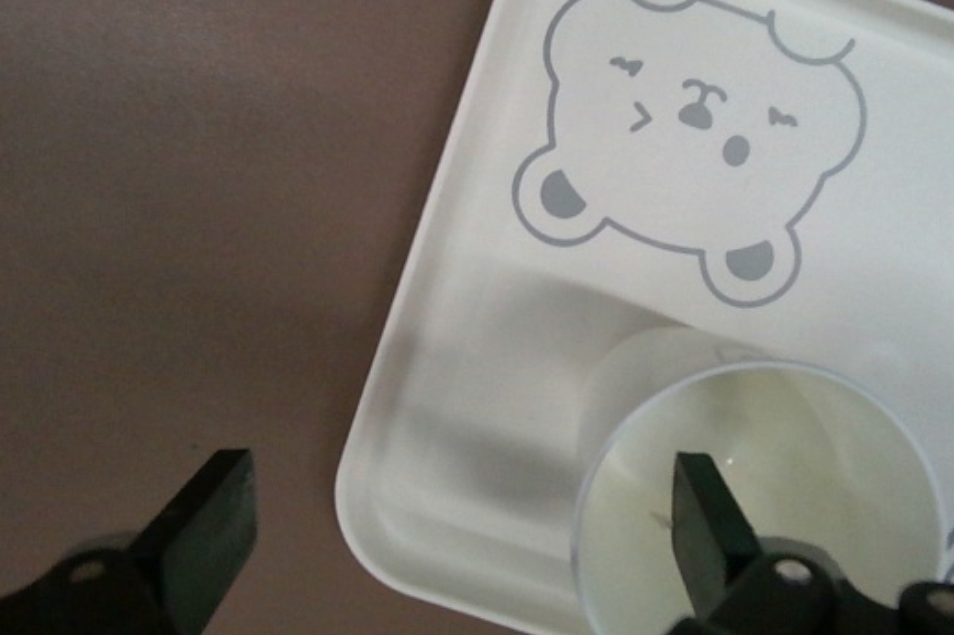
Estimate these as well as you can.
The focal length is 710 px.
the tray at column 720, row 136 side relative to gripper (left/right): right
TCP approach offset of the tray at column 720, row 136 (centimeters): 6.4
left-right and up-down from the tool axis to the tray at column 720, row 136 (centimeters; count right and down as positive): [7.6, -8.4]
